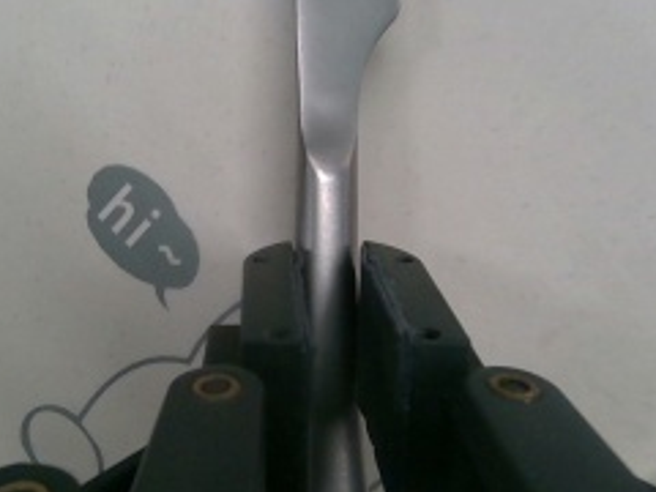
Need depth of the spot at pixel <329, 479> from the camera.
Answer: 88 mm
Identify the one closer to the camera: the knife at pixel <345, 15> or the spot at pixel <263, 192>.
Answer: the knife at pixel <345, 15>
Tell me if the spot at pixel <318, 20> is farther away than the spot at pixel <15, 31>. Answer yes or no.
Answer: no
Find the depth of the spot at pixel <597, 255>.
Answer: 130 mm
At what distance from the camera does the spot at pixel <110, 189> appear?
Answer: 129 mm
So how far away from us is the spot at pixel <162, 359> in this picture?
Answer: 125 mm
